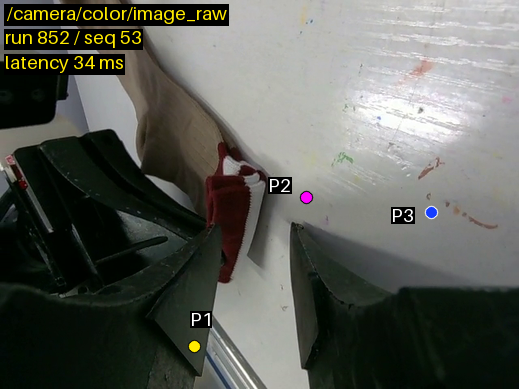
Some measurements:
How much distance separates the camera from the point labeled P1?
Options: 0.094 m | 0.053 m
0.094 m
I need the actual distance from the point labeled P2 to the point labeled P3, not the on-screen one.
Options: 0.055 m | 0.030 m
0.055 m
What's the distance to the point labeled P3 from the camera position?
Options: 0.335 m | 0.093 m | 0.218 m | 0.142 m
0.093 m
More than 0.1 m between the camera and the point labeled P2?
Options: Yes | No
Yes
